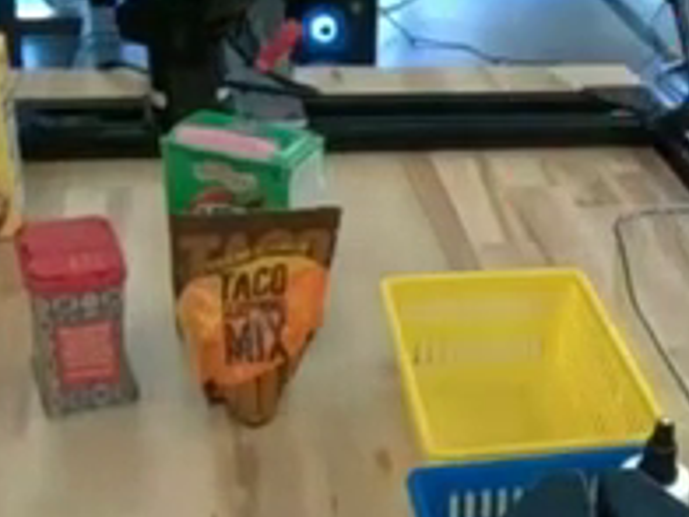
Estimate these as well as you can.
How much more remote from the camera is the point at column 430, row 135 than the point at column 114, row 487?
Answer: 34.6 cm.
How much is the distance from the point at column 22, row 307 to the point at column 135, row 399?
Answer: 11.9 cm.
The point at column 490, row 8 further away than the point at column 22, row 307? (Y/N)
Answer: Y.
